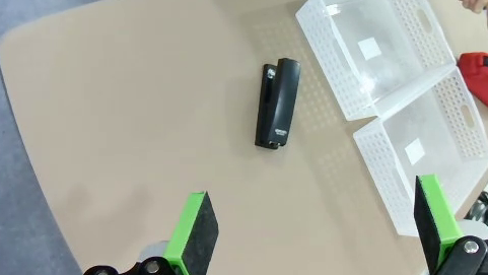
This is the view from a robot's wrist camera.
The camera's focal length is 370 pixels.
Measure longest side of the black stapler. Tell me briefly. The actual length of the black stapler is close to 116 mm.
